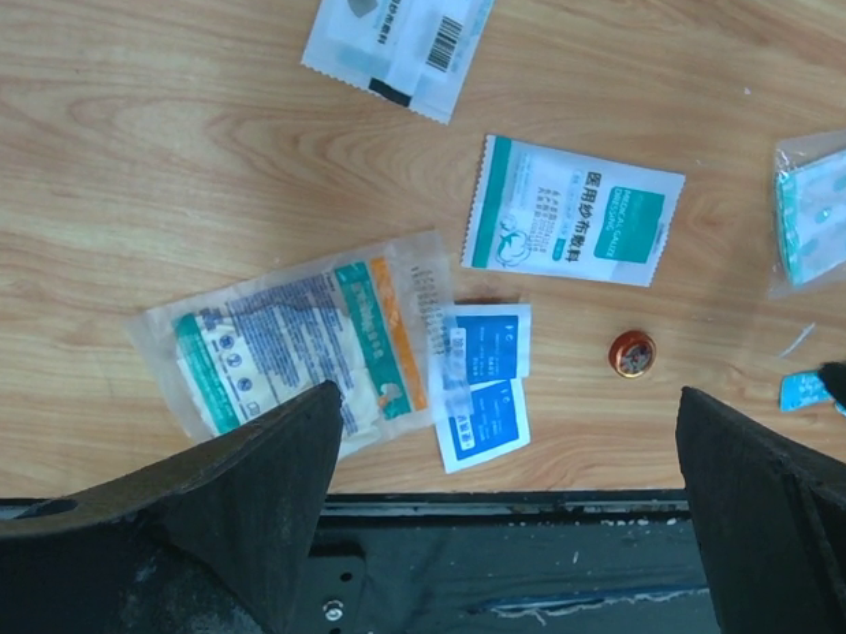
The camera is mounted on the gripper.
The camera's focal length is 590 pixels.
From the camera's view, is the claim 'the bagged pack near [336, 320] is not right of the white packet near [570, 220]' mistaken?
no

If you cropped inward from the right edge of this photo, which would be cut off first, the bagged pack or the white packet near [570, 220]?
the white packet

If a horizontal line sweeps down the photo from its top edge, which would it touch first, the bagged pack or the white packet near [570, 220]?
the white packet

